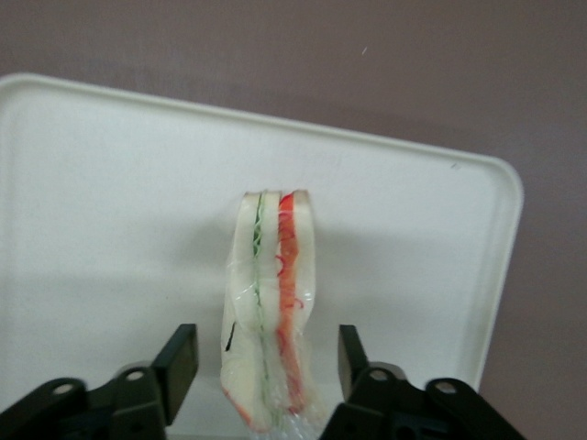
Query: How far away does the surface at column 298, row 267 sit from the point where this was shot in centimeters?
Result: 21.7 centimetres
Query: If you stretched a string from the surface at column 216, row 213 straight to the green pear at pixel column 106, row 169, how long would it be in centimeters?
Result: green pear not found
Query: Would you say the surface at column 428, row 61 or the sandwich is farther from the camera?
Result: the surface at column 428, row 61
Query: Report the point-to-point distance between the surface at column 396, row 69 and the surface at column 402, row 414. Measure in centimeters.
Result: 23.3 centimetres
